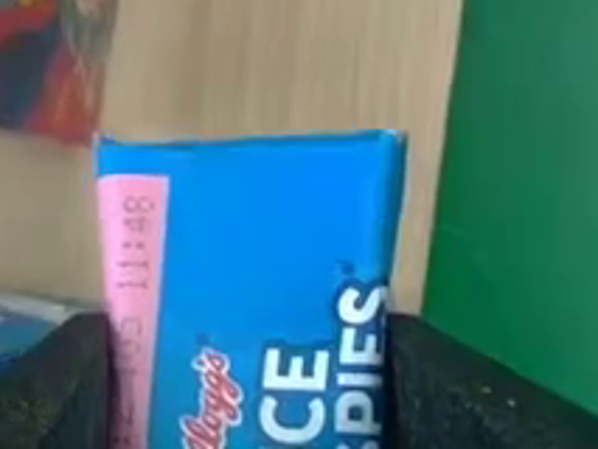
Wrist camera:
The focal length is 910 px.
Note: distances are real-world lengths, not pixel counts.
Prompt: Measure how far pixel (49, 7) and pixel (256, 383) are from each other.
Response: 5 in

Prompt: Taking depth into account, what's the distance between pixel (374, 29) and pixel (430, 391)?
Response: 6 in

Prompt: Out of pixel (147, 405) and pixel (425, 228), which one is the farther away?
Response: pixel (425, 228)

